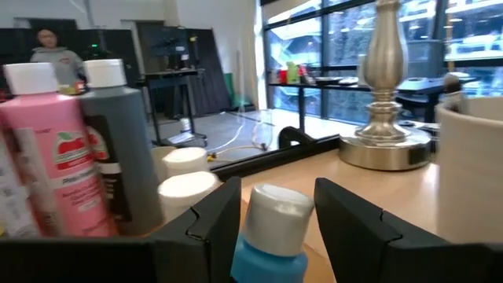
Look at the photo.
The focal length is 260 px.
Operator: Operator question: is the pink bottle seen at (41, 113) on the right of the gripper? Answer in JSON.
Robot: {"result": false}
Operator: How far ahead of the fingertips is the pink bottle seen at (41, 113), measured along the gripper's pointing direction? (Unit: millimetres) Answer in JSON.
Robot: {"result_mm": 85}
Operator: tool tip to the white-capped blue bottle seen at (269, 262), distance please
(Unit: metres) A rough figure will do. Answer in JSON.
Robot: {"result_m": 0.03}
